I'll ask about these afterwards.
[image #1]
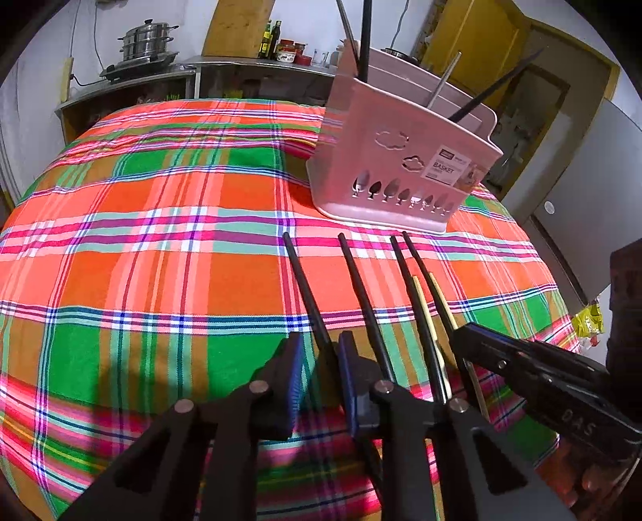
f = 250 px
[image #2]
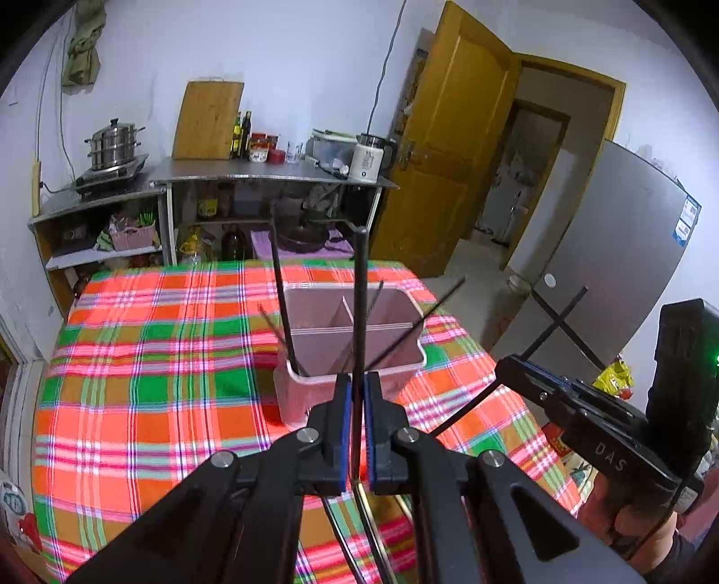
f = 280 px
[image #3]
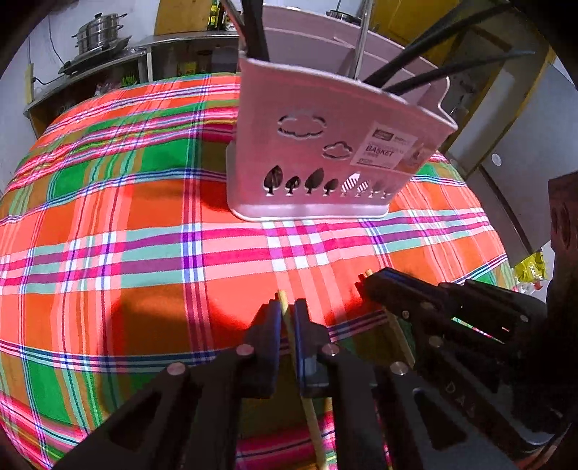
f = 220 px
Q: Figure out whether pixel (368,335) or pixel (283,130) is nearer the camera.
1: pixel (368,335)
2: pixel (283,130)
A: 2
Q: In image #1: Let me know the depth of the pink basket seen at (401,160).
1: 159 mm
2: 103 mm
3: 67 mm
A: 1
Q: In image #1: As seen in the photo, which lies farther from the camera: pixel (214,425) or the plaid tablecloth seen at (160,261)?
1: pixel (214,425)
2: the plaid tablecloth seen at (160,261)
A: 2
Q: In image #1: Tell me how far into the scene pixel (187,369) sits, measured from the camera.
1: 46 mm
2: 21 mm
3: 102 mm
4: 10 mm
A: 3
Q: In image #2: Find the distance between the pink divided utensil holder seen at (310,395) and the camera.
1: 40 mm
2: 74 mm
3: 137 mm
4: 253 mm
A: 4
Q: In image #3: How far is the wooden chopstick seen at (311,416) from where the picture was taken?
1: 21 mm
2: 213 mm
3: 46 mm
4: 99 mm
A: 4
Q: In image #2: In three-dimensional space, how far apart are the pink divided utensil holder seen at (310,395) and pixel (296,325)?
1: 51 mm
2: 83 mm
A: 2
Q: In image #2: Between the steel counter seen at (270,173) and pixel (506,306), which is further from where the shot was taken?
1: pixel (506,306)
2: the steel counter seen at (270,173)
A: 1
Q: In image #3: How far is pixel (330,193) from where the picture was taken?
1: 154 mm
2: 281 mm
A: 1
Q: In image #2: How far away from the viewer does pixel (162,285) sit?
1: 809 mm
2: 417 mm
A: 2
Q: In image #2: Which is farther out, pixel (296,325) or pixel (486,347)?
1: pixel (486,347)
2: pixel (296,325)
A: 1
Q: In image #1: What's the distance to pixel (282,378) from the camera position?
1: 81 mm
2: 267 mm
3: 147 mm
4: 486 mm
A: 1
